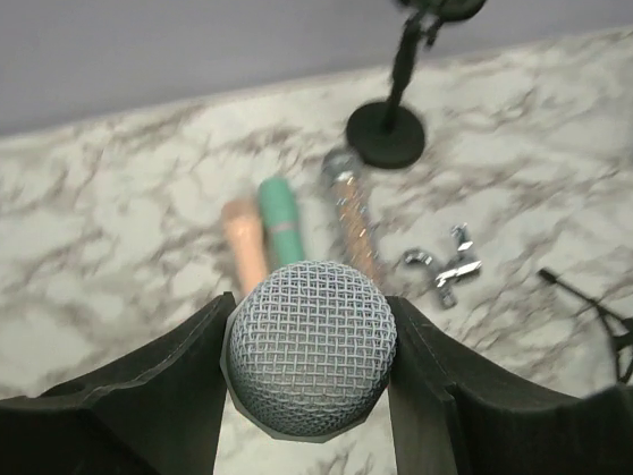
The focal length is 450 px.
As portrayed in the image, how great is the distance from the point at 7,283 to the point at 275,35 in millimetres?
441

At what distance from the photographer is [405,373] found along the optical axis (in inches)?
4.33

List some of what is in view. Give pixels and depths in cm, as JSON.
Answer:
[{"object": "green mic", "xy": [280, 218], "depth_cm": 51.6}, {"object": "glitter mic", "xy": [353, 211], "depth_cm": 52.4}, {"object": "peach mic", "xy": [243, 246], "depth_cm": 50.4}]

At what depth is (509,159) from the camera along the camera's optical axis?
0.598 metres

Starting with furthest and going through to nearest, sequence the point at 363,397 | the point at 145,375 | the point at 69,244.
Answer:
1. the point at 69,244
2. the point at 363,397
3. the point at 145,375

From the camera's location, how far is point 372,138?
0.589 metres

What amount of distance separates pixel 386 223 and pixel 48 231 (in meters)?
0.418

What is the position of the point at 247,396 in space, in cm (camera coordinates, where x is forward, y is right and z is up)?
(11.9, -1.8, -4.3)

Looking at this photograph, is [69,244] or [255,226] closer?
[255,226]

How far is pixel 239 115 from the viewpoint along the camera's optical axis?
623 mm

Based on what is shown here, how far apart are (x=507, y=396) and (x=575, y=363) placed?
1.710ft

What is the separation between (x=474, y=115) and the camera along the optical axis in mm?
626

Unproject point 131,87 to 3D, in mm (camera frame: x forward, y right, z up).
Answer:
(591, -242, 195)

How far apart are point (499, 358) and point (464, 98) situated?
0.368 meters

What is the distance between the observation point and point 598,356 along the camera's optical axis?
0.497m

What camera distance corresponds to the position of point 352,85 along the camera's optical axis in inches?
25.36

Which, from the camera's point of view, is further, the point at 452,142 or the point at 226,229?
the point at 452,142

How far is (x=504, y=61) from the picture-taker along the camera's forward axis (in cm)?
66.4
